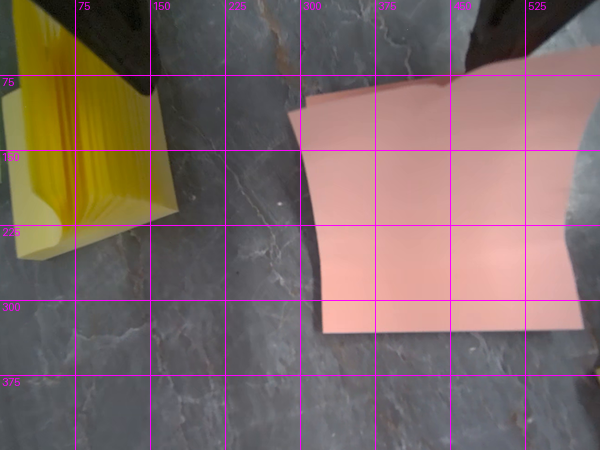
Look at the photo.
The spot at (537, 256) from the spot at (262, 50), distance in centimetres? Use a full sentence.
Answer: The spot at (537, 256) and the spot at (262, 50) sit about 13.0 centimeters from each other.
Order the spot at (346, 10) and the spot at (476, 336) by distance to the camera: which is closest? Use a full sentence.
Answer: Looking at the spot at (346, 10) and the spot at (476, 336), what sits nearer the lens is the spot at (476, 336).
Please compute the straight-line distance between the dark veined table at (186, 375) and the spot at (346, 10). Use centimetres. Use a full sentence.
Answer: The real-world distance between the dark veined table at (186, 375) and the spot at (346, 10) is approximately 15.4 centimeters.
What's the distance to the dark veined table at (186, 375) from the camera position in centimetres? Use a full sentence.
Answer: The depth of the dark veined table at (186, 375) is 12.6 centimeters.
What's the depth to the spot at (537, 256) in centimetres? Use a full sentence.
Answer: Seen from the camera, the spot at (537, 256) lies at a depth of 9.7 centimeters.
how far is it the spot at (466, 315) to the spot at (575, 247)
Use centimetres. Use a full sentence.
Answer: The spot at (466, 315) and the spot at (575, 247) sit about 4.0 centimeters from each other.
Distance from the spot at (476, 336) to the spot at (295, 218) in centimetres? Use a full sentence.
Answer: Taking depth into account, the spot at (295, 218) and the spot at (476, 336) are 7.6 centimeters apart.
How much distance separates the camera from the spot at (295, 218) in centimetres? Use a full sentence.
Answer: By my estimate, the spot at (295, 218) is 12.4 centimeters from the camera.
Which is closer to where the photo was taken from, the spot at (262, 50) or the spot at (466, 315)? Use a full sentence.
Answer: Checking the spot at (262, 50) against the spot at (466, 315), the one with less depth is the spot at (466, 315).
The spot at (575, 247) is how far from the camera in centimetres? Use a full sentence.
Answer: Seen from the camera, the spot at (575, 247) lies at a depth of 9.6 centimeters.
